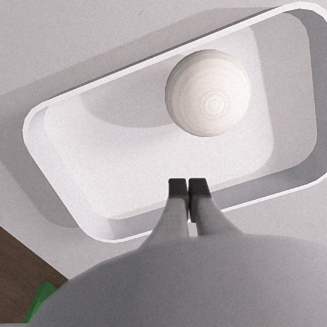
Query: Estimate how far from the lens the spot at (158, 75) is. Report lengths in cm. A rough figure will do. Use a full sentence.
Result: The spot at (158, 75) appears at a camera distance of 19cm.
Query: Calculate the distance from the ball seen at (207, 93) to the tray seen at (141, 147). Report lengths in cm. A rough figure will do. Use a full sentence.
Result: The vector from the ball seen at (207, 93) to the tray seen at (141, 147) has a length of 9cm.
Query: What distance is the spot at (238, 41) from the camera at in cm? A rough figure will do. Use a full sentence.
Result: From where the picture was taken, the spot at (238, 41) is about 18cm away.
Query: Depth estimate for the ball seen at (207, 93), please. Report lengths in cm. A rough figure will do. Use a full sentence.
Result: The ball seen at (207, 93) has a depth from the camera of 14cm.
Query: distance camera the tray seen at (141, 147)
Report lengths in cm. A rough figure will do. Use a full sentence.
Result: From the viewpoint of this photo, the tray seen at (141, 147) is 22cm away.
Query: Say whether the spot at (222, 34) sits closer to the lens than the spot at (94, 28) does. (Y/N)
Result: Y.
Query: Which is closer to where the photo was taken from, the spot at (219, 71) or the spot at (183, 146)? Use a full sentence.
Result: Of the spot at (219, 71) and the spot at (183, 146), the lower depth value goes to the spot at (219, 71).
Query: Report the depth value at the spot at (317, 38). Report lengths in cm. A rough figure will do. Use a full sentence.
Result: The picture puts the spot at (317, 38) at a depth of 17cm.
